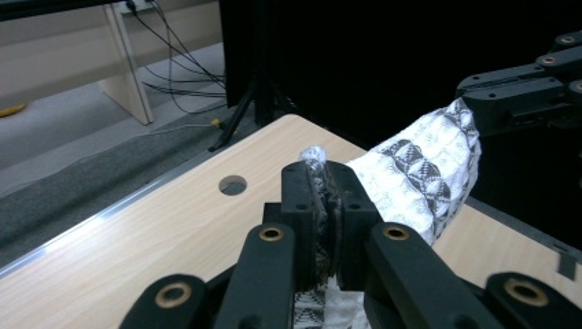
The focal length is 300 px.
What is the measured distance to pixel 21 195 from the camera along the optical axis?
1.24m

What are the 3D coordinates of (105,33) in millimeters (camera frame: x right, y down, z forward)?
(-828, -585, 1314)

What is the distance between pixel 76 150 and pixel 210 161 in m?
1.29

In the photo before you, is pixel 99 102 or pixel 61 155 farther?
pixel 99 102

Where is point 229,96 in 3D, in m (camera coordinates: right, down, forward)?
(-0.325, -0.362, 1.582)

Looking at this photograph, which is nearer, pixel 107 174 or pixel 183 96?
pixel 107 174

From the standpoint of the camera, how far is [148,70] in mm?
2038

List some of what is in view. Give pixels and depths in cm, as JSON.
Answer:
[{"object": "cloth", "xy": [424, 176], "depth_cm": 14.5}]

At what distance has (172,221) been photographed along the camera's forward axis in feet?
1.51

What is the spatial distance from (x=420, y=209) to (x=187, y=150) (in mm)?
1523

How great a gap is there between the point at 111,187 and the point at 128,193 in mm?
92

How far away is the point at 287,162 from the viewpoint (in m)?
0.57

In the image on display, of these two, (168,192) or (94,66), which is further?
(94,66)

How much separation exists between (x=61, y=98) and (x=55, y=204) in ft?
3.04

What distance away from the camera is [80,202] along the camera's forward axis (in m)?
1.24

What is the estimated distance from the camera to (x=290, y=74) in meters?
1.46

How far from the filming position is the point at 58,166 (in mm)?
1382

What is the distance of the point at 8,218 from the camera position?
1.16 metres
